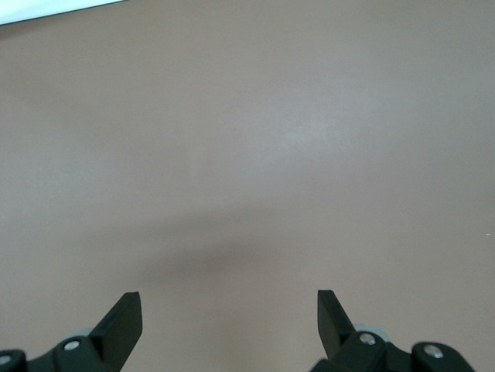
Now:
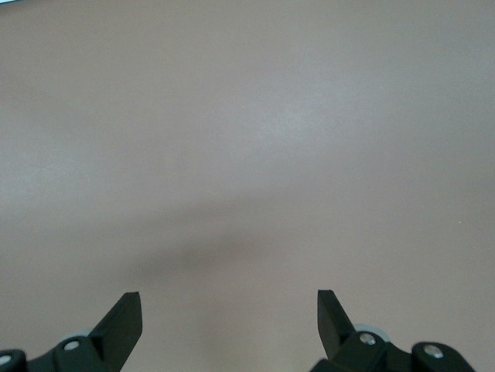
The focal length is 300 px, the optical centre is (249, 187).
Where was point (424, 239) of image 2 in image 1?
[450, 251]
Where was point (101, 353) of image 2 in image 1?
on the gripper
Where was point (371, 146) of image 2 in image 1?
[396, 156]
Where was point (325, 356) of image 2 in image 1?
on the gripper
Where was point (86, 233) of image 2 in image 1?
[111, 238]
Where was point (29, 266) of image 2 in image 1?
[56, 269]
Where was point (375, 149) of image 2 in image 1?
[400, 159]
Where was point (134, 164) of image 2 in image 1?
[161, 171]
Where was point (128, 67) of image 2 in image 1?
[157, 76]
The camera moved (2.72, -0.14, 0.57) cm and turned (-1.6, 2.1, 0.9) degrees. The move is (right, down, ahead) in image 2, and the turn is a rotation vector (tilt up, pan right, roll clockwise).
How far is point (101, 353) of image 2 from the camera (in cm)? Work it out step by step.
In image 1: it moves with the camera, so can't triangulate
Depth ≈ 11.3 cm
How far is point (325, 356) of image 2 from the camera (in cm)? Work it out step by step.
In image 1: it moves with the camera, so can't triangulate
Depth ≈ 64.1 cm
